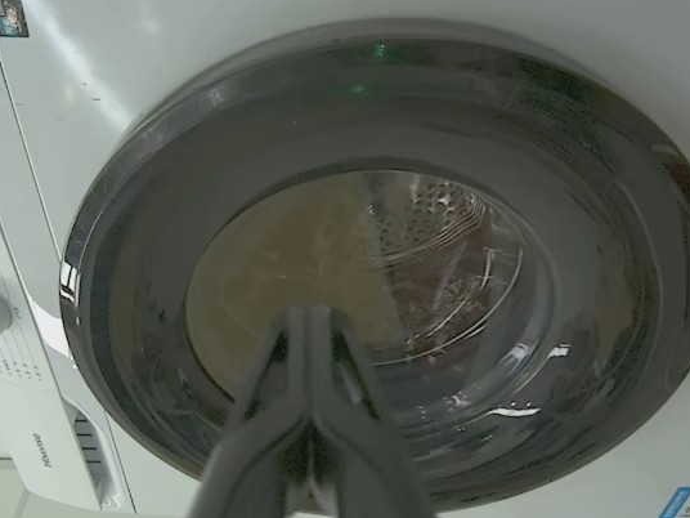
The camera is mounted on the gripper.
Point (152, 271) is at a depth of 17.8 inches.
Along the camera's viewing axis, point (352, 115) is 14.7 inches out.
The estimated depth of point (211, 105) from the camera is 14.0 inches.
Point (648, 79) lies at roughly 16.2 inches from the camera.
